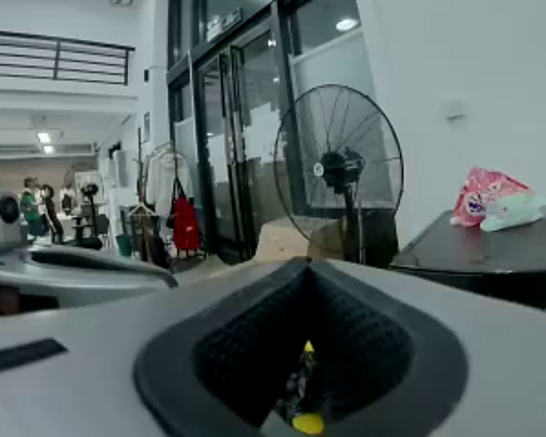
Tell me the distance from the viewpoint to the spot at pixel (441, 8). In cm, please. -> I'd estimate 89.7 cm.
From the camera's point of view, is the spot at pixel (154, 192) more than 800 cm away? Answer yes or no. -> no
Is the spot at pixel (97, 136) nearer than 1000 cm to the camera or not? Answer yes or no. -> yes
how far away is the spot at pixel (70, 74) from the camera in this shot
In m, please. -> Estimated at 3.770 m.
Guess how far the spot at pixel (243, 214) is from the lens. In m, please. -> The camera is 2.956 m from the spot at pixel (243, 214).
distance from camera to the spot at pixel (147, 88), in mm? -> Looks like 3899 mm.
